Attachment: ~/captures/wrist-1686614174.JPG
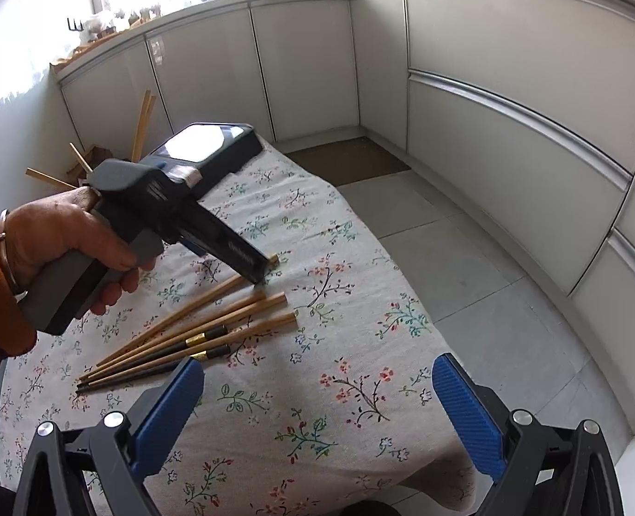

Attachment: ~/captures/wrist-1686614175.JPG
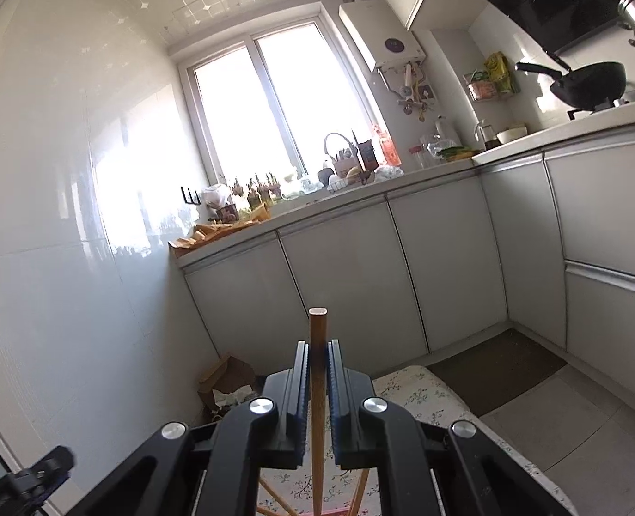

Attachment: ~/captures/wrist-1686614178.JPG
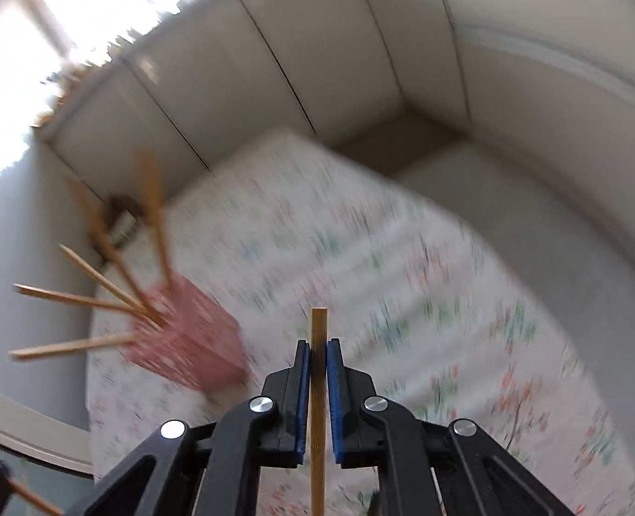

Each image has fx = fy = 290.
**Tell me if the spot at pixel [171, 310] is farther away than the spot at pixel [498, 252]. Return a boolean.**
false

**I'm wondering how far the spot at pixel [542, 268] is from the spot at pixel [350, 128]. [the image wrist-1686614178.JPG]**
84.8 centimetres

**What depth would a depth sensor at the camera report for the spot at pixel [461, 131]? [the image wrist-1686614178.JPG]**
80.7 centimetres

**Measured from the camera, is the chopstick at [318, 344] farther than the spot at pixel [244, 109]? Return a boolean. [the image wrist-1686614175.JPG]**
false

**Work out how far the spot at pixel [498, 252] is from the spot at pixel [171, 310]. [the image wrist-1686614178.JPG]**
63.2 centimetres

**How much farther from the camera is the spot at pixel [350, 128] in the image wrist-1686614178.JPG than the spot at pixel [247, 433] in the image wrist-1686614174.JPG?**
86.7 centimetres

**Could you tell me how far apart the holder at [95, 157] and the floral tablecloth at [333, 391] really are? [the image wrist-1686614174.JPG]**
109.8 centimetres

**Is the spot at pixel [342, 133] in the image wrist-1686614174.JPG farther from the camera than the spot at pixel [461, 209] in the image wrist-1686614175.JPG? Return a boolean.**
true

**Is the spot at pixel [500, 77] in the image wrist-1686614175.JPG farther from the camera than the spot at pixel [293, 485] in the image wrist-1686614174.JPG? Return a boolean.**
true

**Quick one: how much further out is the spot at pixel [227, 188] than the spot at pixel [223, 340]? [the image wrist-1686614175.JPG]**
49.7 centimetres

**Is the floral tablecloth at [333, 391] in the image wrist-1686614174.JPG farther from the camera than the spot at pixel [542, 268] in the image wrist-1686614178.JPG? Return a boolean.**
false

